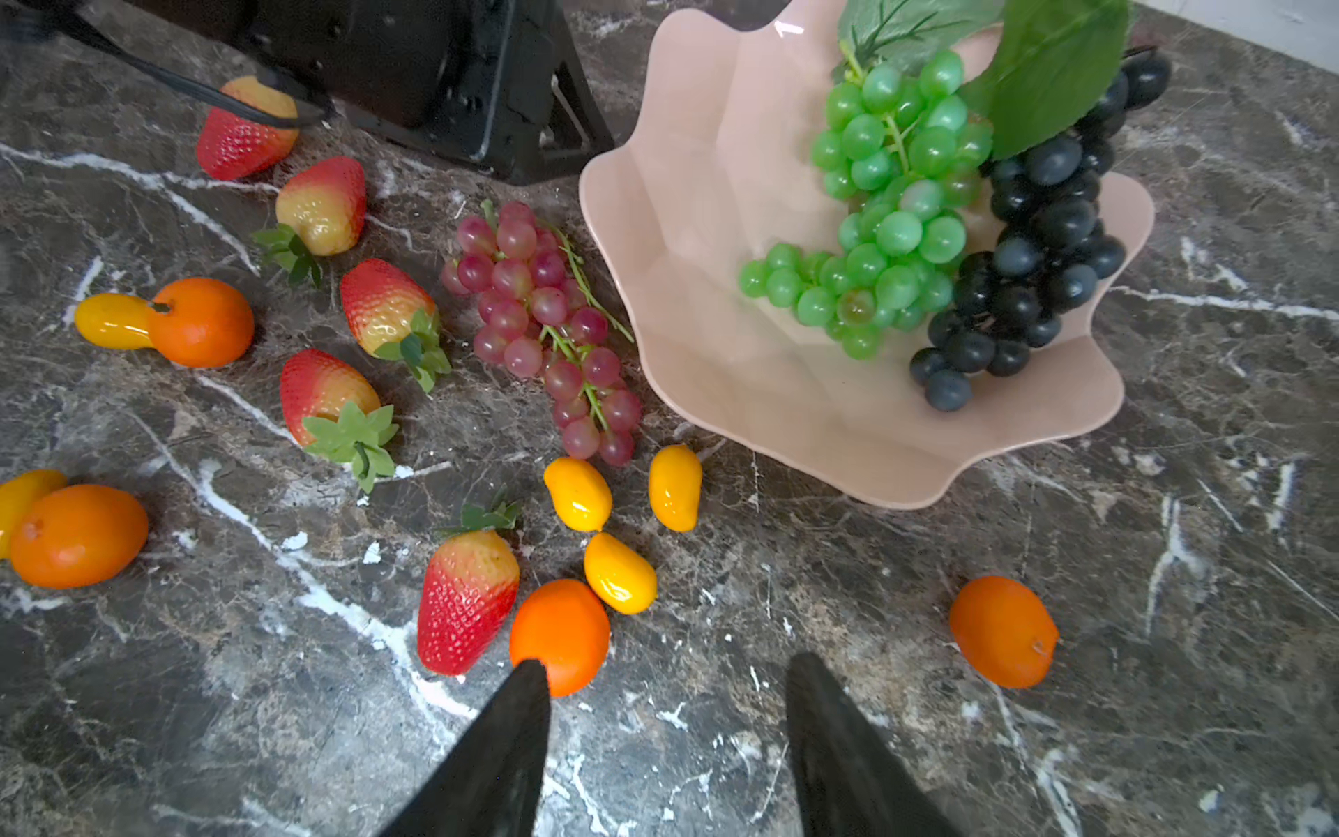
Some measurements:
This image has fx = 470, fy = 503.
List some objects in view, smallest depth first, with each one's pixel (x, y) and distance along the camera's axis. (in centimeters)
- green leaf: [1053, 60], 18.4 cm
- orange fruit: [563, 626], 20.0 cm
- red strawberry: [471, 584], 20.1 cm
- orange fruit: [1001, 628], 20.6 cm
- small yellow fruit: [618, 575], 21.3 cm
- red strawberry: [330, 409], 21.8 cm
- small yellow fruit: [581, 496], 22.2 cm
- green grape bunch: [907, 151], 22.3 cm
- small yellow fruit: [676, 473], 22.5 cm
- red grape bunch: [540, 314], 22.7 cm
- green leaf: [411, 351], 22.8 cm
- red strawberry: [388, 314], 22.9 cm
- orange fruit: [197, 322], 23.0 cm
- red strawberry: [229, 146], 25.9 cm
- pink bowl: [715, 170], 26.1 cm

